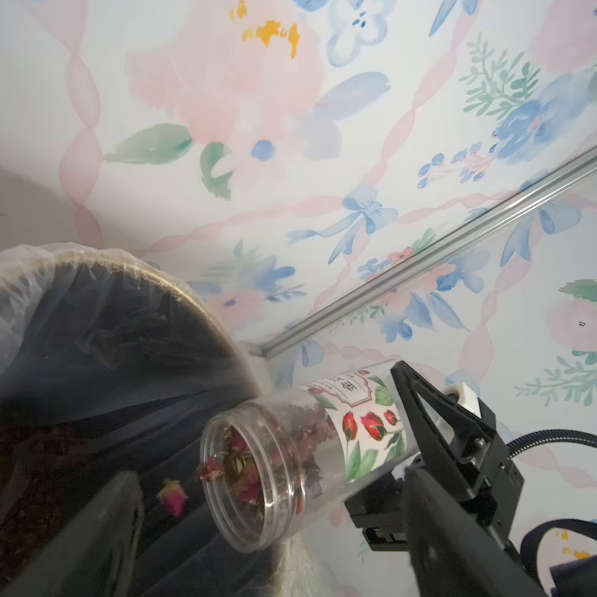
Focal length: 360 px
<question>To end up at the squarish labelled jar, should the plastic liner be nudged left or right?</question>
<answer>right</answer>
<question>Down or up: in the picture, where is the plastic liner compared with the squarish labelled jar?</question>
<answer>up</answer>
